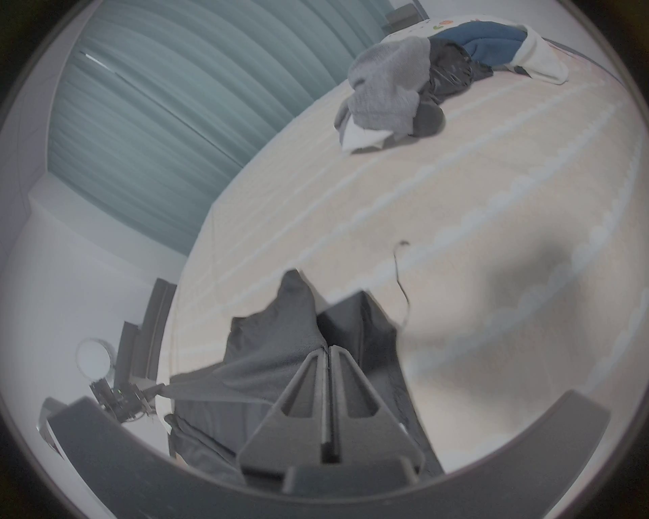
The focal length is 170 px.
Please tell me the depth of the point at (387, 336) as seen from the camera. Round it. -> 11 centimeters
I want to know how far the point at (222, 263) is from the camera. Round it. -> 42 centimeters
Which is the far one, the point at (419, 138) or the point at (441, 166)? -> the point at (419, 138)
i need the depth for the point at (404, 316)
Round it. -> 12 centimeters
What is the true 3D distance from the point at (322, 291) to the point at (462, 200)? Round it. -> 16 centimeters
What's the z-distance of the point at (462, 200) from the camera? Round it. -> 12 centimeters
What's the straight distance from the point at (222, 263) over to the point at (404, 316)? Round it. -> 44 centimeters
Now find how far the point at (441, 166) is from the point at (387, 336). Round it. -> 18 centimeters
